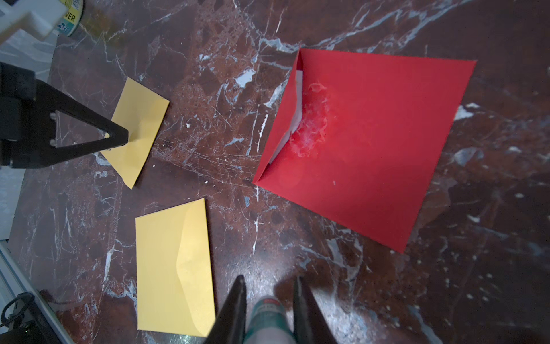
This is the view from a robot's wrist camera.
Compared with the red paper envelope at pixel [352, 166], the yellow envelope at pixel [140, 110] sits to the left in the photo.
Sliding the red paper envelope at pixel [352, 166] over to the yellow envelope at pixel [140, 110] would move it in the image in this vertical direction: up.
Along the camera's depth axis, the red paper envelope at pixel [352, 166] relative to the yellow envelope at pixel [140, 110] is closer.
